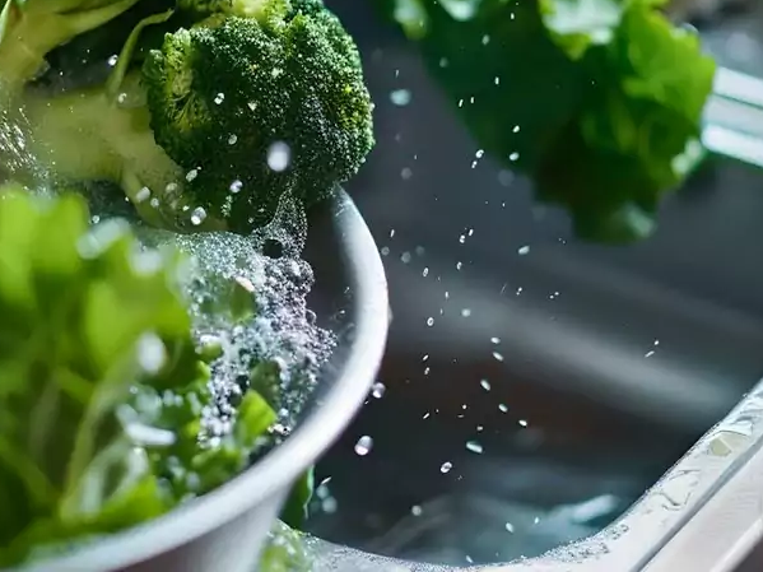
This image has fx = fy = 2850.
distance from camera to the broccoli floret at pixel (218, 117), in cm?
84.6
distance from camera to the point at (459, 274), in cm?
104.1
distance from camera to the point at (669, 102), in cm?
108.7
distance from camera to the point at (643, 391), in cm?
105.1
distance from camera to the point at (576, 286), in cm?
108.7
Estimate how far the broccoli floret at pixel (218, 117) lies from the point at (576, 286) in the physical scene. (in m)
0.287
